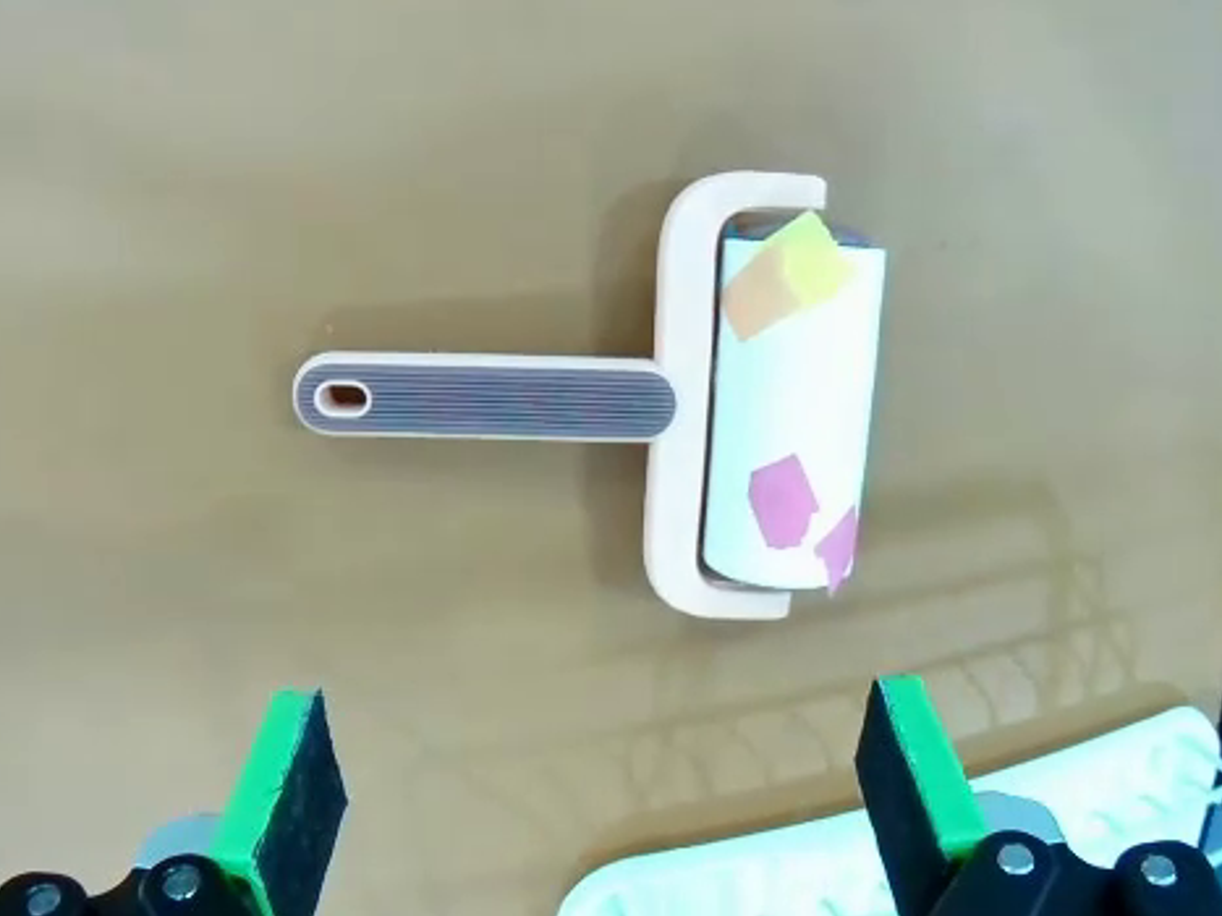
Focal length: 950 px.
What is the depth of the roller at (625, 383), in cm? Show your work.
Real size ≈ 15.4 cm
Endpoints: (323, 353), (870, 408)
Size in the image = √((870 − 323)² + (408 − 353)²) = 550 px
Distance = focal length × real size / size in the image = 950 × 15.4 / 550 = 26.6 cm
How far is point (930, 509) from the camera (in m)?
0.323
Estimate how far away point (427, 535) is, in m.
0.298
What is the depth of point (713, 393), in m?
0.268
